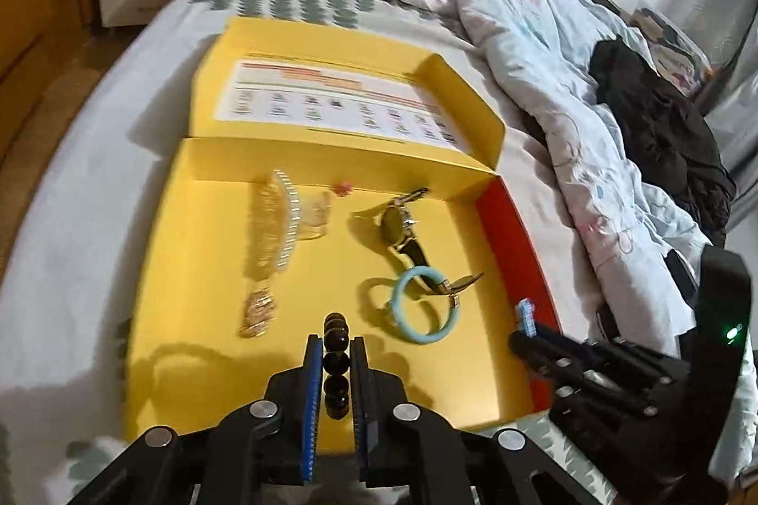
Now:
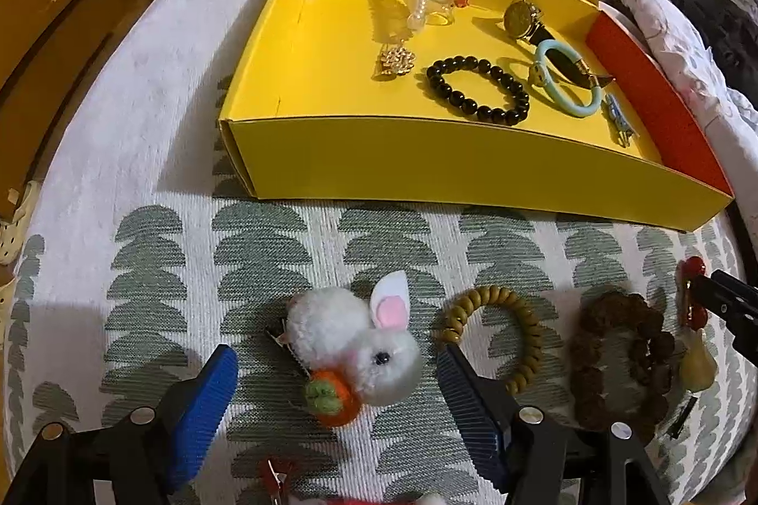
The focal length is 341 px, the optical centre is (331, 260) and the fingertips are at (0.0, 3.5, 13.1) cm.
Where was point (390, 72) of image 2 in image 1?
[250, 331]
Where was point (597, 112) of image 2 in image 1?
[450, 333]
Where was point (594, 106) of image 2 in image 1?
[447, 329]
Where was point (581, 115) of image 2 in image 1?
[431, 341]
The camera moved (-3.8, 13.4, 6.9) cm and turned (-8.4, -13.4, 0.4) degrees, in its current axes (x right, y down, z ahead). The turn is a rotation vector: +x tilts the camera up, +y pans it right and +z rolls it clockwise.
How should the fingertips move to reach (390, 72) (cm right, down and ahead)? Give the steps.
Match in image 1: (250, 331)
Lens distortion: too large to triangulate
Depth ≈ 19.3 cm
Right of the camera ≈ 3.7 cm
Down from the camera ≈ -12.1 cm
From the fingertips = (right, down, depth) - fingertips = (3.7, -12.1, 19.3) - (0.0, 3.5, 13.1) = (3.7, -15.6, 6.2) cm
Between the fingers? no
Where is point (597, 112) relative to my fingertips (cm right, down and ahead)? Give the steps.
Match in image 1: (450, 333)
Lens distortion: too large to triangulate
Depth ≈ 19.0 cm
Right of the camera ≈ 21.2 cm
Down from the camera ≈ -11.8 cm
From the fingertips = (right, down, depth) - fingertips = (21.2, -11.8, 19.0) - (0.0, 3.5, 13.1) = (21.2, -15.3, 5.9) cm
Between the fingers? no
